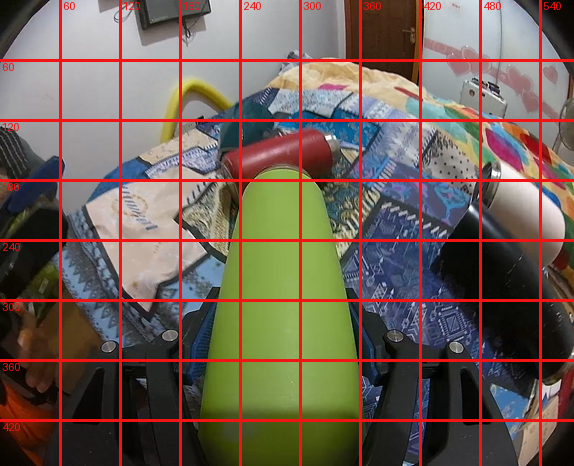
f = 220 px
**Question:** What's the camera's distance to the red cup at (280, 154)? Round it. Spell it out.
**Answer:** Twenty centimetres.

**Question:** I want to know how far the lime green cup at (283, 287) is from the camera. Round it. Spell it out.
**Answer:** Eight centimetres.

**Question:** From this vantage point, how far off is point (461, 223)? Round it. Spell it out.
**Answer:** Thirteen centimetres.

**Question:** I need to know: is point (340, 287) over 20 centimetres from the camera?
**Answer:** No.

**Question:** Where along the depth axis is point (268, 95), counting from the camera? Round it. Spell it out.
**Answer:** Sixty-one centimetres.

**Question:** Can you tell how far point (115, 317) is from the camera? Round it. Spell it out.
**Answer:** Eighteen centimetres.

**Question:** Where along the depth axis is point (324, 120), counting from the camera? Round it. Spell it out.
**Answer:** Forty-seven centimetres.

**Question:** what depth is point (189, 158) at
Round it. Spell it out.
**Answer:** Forty-eight centimetres.

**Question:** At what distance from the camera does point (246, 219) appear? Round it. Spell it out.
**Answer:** Eleven centimetres.

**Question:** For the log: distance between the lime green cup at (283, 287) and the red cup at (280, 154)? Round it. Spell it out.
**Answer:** Fifteen centimetres.

